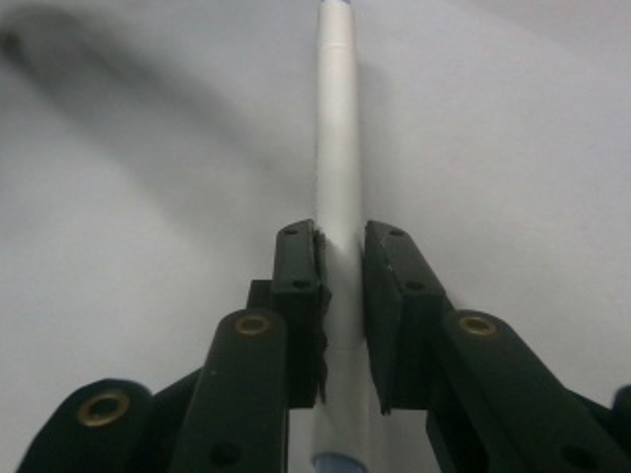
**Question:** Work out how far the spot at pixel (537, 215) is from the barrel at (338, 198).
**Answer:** 88mm.

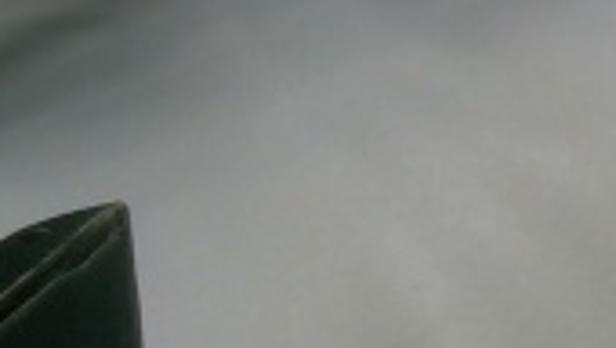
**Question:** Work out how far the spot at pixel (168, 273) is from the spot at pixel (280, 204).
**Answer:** 39mm.

